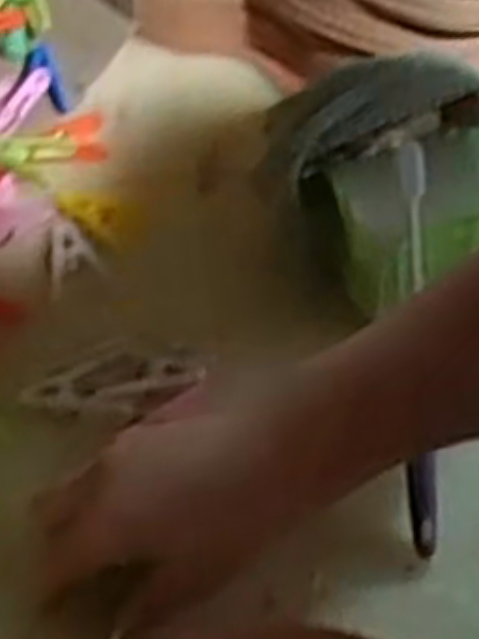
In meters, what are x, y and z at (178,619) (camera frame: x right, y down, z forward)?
(-0.026, 0.126, 0.543)

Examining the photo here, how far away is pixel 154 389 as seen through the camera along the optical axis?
0.61m

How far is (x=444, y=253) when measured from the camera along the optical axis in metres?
0.57

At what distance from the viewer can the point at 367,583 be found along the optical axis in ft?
1.84

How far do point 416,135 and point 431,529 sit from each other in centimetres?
18.2

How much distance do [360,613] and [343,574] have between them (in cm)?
1.8

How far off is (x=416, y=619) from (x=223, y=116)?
32.9cm

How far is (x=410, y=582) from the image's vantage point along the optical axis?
561 millimetres

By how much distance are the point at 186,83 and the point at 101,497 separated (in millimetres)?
331

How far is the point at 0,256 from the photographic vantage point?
68.0 cm

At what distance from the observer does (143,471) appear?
50.3 cm

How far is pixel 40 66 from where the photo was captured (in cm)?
72.7

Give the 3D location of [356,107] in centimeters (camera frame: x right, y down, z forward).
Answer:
(5.6, -10.1, 57.9)

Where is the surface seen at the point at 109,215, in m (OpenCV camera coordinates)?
(-0.073, -0.058, 0.683)

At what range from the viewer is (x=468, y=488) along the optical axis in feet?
1.90

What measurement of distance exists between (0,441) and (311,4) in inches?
11.75

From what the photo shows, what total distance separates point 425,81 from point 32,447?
0.26m

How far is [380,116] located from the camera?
1.892ft
